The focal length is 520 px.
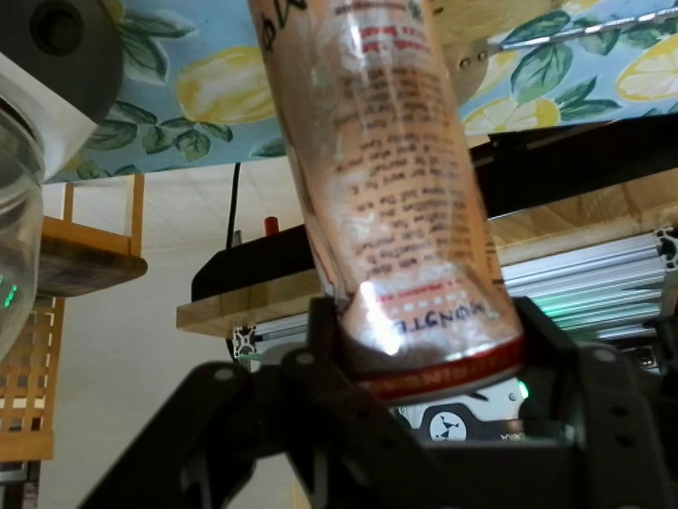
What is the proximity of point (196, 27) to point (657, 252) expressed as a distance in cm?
40.9

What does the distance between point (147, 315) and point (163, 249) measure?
1.129 feet

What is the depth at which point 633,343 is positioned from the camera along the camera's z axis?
0.787 m

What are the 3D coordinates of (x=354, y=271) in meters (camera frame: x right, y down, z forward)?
(0.004, 0.005, 0.142)

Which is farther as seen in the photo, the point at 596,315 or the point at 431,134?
the point at 596,315

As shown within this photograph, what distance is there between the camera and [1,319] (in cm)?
23.9

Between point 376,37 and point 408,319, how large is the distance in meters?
0.078

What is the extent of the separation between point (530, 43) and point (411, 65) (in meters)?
0.197

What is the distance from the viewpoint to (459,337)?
0.134m

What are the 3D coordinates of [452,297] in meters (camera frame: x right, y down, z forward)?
(0.029, 0.011, 0.136)

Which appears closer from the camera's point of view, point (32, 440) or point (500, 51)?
point (500, 51)

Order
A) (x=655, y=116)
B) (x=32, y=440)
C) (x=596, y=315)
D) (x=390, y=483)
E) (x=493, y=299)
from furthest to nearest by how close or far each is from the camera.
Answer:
(x=32, y=440)
(x=596, y=315)
(x=655, y=116)
(x=493, y=299)
(x=390, y=483)

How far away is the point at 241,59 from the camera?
30.0 centimetres

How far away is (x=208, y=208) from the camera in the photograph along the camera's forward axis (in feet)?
7.410

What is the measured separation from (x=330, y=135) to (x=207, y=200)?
6.968 feet

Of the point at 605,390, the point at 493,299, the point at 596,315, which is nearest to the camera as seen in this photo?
the point at 605,390

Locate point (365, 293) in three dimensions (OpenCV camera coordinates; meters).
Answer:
(0.007, 0.011, 0.140)

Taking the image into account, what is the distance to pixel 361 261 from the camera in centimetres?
14.1

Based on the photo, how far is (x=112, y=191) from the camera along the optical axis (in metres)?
2.011

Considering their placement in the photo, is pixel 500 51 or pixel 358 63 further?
pixel 500 51

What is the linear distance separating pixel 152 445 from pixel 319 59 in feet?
0.353

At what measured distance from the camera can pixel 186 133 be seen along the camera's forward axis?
14.41 inches

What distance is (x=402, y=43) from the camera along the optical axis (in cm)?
14.6
